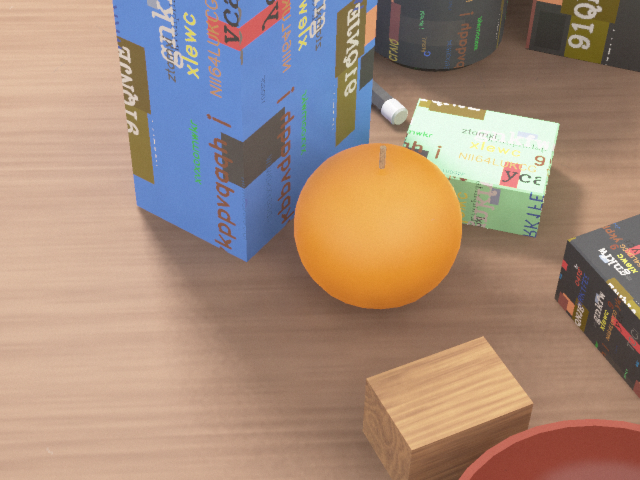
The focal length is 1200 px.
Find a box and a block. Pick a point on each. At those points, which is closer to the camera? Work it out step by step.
Box: at (488, 161), depth ≈ 54.0 cm
Block: at (443, 412), depth ≈ 43.2 cm
Comparison: 43.2 < 54.0
Closer: block
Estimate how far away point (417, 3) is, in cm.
59.9
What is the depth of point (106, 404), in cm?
47.2
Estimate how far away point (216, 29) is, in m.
0.451
